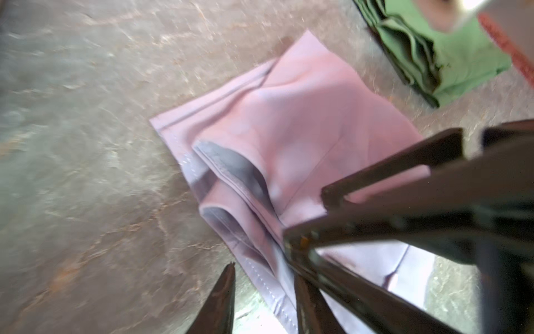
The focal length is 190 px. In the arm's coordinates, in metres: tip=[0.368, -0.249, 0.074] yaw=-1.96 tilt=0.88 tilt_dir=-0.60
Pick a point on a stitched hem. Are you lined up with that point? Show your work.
Stitched hem: at (270, 284)
Where the gripper would land if lowered straight down: (247, 262)
Offset right in the image ≈ 0.018 m
Offset up in the image ≈ -0.015 m
Image right, in the arm's axes = (cos(yaw), sin(yaw)) = (cos(-1.96), sin(-1.96)) = (-0.379, -0.925)
Image up, in the arm's axes = (-sin(yaw), cos(yaw)) = (0.925, -0.379)
Move = offset right * image right + offset up * image up = 0.018 * (-0.379, -0.925) + (-0.015) * (0.925, -0.379) = (-0.021, -0.011) m
New position = tip + move = (0.368, -0.249) + (-0.021, -0.011) = (0.347, -0.260) m
Distance to move = sqrt((-0.021)^2 + (-0.011)^2) = 0.024 m
Lined up (within 0.02 m)? 0.024 >= 0.02, so no
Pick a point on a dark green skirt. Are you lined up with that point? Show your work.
Dark green skirt: at (451, 57)
Where the gripper would land if lowered straight down: (247, 262)
Offset right in the image ≈ 0.274 m
Offset up in the image ≈ 0.239 m
Image right, in the arm's axes = (cos(yaw), sin(yaw)) = (cos(-1.96), sin(-1.96)) = (-0.379, -0.925)
Image up, in the arm's axes = (-sin(yaw), cos(yaw)) = (0.925, -0.379)
Move = offset right * image right + offset up * image up = 0.274 * (-0.379, -0.925) + 0.239 * (0.925, -0.379) = (0.117, -0.344) m
New position = tip + move = (0.368, -0.249) + (0.117, -0.344) = (0.485, -0.593) m
Distance to move = sqrt(0.117^2 + (-0.344)^2) = 0.363 m
Lined up (within 0.02 m)? 0.363 >= 0.02, so no
